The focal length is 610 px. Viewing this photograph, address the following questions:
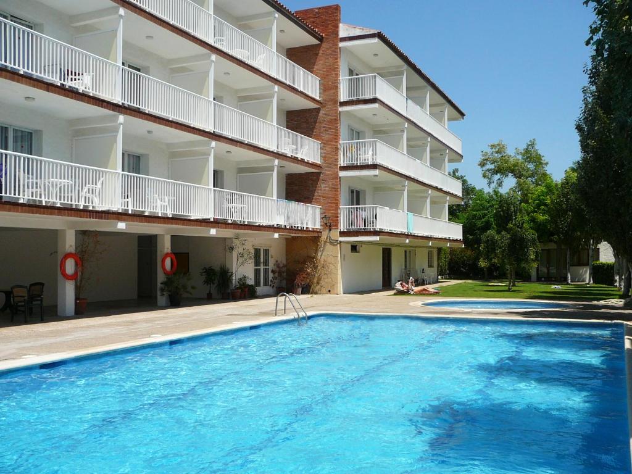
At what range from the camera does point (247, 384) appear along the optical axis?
399 inches

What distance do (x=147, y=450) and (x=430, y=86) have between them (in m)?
34.8

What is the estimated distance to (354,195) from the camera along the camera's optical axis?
3194 cm

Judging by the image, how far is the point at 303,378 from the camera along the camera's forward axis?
35.1 ft

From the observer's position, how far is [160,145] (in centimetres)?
2130

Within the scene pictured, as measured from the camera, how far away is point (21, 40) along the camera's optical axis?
13961 millimetres

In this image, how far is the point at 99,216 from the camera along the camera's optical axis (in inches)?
612

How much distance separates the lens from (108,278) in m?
24.7

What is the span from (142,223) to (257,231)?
6.12 m

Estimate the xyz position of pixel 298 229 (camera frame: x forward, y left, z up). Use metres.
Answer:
(26.09, 0.75, 0.33)

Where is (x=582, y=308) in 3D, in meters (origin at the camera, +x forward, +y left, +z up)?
(19.22, -8.43, -2.27)

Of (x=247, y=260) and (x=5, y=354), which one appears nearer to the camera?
(x=5, y=354)

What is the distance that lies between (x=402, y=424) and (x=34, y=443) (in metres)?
4.57

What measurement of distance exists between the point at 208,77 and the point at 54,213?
29.8 ft

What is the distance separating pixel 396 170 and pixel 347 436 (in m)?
24.6

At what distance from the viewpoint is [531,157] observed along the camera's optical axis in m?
60.1

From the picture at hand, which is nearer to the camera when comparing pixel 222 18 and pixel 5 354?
pixel 5 354

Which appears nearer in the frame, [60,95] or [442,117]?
[60,95]

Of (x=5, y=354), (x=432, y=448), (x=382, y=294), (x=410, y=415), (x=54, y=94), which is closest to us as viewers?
(x=432, y=448)

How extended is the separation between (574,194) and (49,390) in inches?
738

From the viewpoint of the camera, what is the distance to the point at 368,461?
22.3 ft

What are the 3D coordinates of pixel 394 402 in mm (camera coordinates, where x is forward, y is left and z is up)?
(9156, -1183, -2492)

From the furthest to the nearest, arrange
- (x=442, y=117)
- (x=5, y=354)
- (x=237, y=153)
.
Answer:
(x=442, y=117)
(x=237, y=153)
(x=5, y=354)
